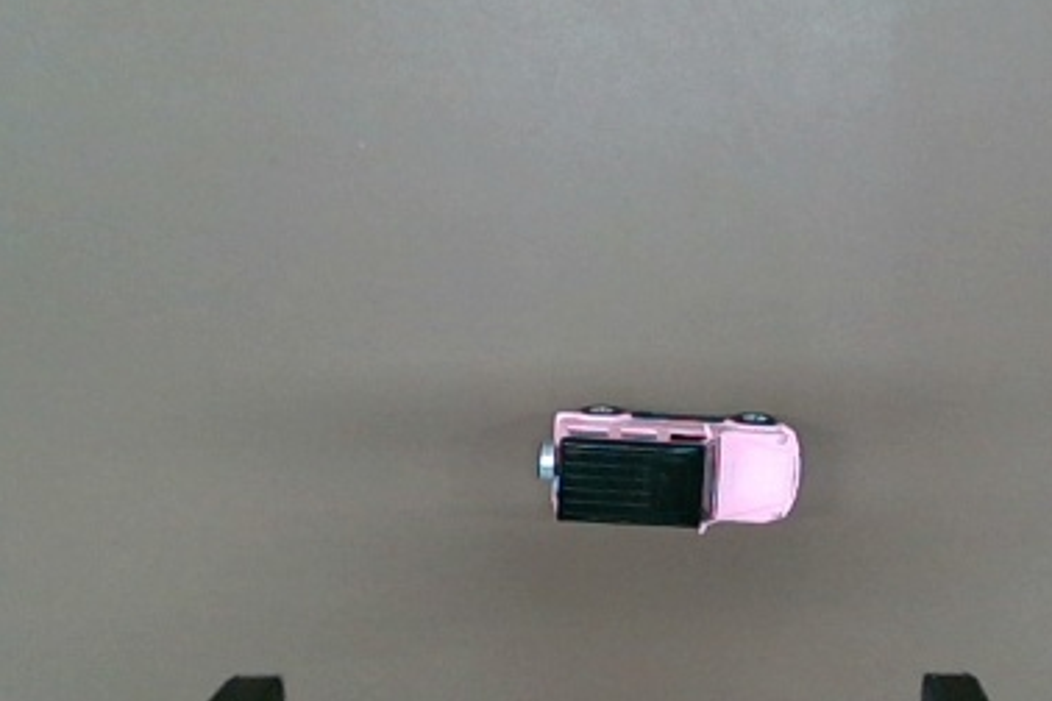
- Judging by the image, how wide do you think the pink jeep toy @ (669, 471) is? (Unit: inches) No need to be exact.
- 2 in
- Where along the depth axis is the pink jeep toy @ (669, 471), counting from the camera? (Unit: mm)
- 523 mm
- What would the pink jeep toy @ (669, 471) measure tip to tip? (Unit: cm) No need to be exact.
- 13 cm
